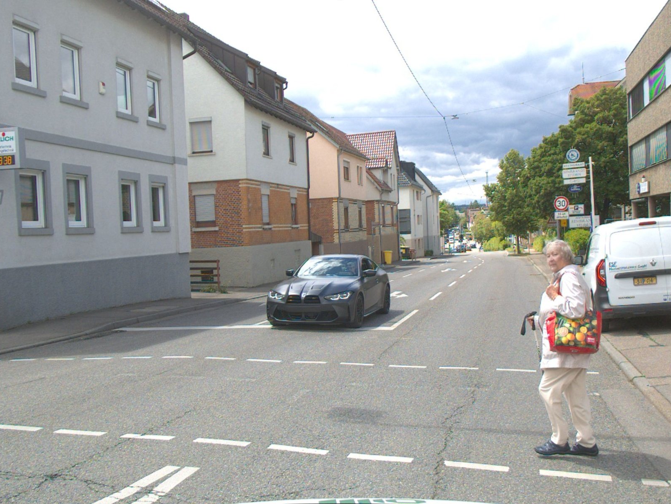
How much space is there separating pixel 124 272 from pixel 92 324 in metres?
4.23

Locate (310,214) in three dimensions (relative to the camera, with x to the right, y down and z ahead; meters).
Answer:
(-1.63, -2.30, 43.32)

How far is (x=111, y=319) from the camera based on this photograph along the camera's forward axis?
1585 centimetres

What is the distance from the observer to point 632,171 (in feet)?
134

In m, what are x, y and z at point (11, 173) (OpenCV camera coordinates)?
(-7.09, -1.63, 14.82)

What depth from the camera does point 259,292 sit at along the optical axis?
25.6 metres

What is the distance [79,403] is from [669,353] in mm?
7235

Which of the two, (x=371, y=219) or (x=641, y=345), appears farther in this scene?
(x=371, y=219)

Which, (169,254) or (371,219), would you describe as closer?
(169,254)

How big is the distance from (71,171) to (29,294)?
10.7ft

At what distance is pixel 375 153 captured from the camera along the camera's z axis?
60.7 meters

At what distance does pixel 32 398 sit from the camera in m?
7.47

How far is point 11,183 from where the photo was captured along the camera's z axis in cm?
1482

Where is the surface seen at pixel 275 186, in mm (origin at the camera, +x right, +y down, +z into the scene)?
(-2807, -2918, 31663)

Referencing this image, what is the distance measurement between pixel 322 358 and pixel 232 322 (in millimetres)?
5897

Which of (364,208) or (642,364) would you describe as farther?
(364,208)

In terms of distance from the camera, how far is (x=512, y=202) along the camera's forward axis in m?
74.4

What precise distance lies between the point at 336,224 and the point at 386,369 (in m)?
34.3

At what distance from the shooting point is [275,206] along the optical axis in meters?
31.5

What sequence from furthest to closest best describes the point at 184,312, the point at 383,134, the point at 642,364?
the point at 383,134, the point at 184,312, the point at 642,364

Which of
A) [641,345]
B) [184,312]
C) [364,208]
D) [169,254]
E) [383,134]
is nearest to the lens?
[641,345]

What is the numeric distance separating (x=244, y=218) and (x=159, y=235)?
25.0 feet

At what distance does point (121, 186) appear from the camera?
19030 millimetres
